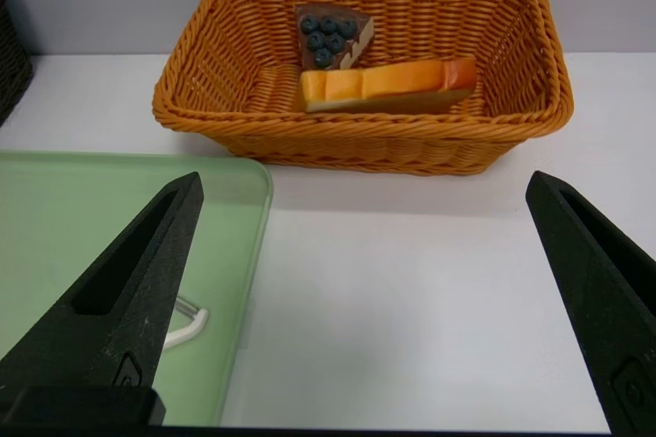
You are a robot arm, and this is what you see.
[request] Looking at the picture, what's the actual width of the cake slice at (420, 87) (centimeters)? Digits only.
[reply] 3.1
